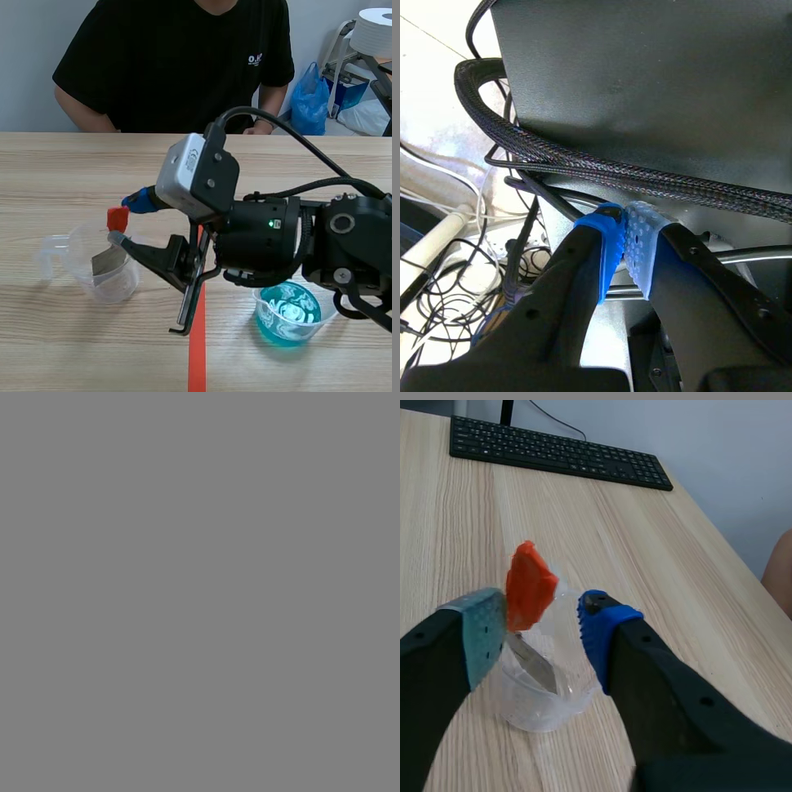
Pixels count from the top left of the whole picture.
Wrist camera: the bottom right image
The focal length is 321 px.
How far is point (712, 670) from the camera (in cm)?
34.9
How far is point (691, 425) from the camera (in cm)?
65.0
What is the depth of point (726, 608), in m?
0.43
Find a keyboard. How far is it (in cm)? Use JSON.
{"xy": [559, 450], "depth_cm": 57.4}
